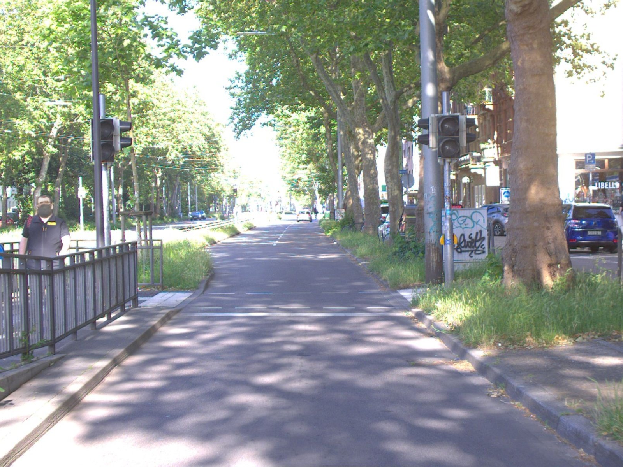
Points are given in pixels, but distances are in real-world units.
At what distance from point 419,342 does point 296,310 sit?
516 cm

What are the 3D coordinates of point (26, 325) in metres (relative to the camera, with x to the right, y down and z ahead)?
(-2.49, 0.80, 11.66)

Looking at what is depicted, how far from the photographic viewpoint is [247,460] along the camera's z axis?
27.7 feet

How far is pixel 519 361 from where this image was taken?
12.9 metres

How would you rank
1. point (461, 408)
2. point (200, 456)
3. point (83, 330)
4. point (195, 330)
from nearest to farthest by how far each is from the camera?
point (200, 456) → point (461, 408) → point (83, 330) → point (195, 330)

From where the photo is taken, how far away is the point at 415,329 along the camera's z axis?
1798 cm

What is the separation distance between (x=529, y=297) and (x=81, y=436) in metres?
9.07

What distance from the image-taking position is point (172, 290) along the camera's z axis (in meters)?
25.3

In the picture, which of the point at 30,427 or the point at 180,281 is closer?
the point at 30,427

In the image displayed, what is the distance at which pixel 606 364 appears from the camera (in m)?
12.3

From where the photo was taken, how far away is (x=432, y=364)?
45.8 feet

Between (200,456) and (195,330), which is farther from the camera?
(195,330)

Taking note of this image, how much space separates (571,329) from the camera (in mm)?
13937

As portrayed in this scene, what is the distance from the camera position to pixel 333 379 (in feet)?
41.6

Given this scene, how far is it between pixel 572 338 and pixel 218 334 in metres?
5.23

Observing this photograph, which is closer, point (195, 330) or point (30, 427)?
point (30, 427)

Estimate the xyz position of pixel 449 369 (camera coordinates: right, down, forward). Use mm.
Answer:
(1418, 1392, 13739)

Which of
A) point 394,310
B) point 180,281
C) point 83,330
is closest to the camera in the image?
point 83,330

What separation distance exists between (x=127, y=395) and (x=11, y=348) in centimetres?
108

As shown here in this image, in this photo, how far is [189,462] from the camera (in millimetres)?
8361

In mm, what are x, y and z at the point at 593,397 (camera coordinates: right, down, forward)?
(2169, 1256, 10270)

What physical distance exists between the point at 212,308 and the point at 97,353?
775cm

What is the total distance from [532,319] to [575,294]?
11.2 feet
